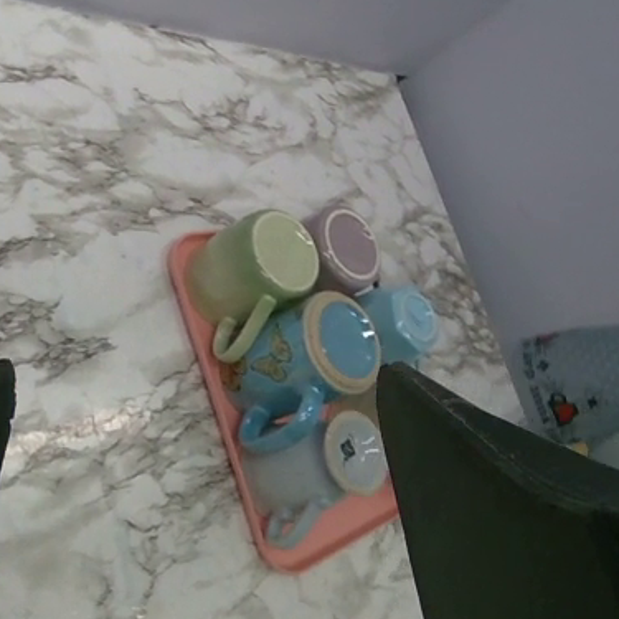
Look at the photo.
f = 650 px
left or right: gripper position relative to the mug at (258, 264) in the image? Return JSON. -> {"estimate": "left"}
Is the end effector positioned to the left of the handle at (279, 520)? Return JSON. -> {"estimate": true}
